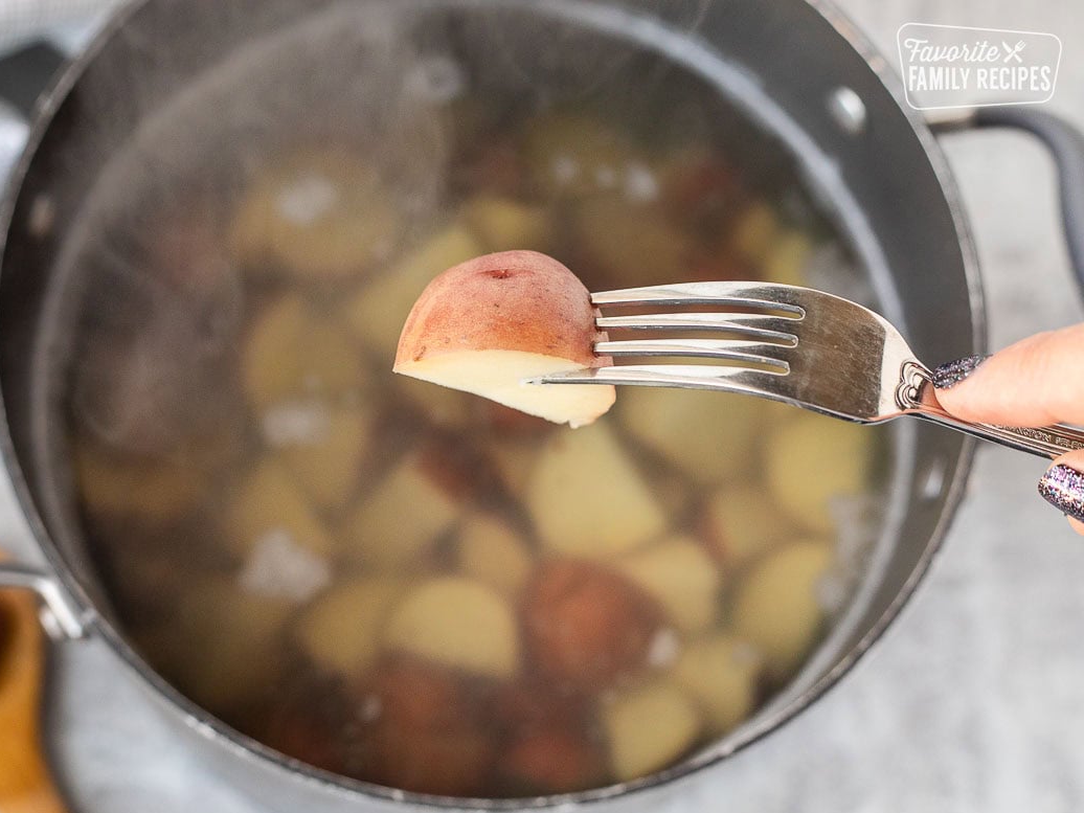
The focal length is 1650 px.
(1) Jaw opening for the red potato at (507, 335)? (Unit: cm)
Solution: 4.4
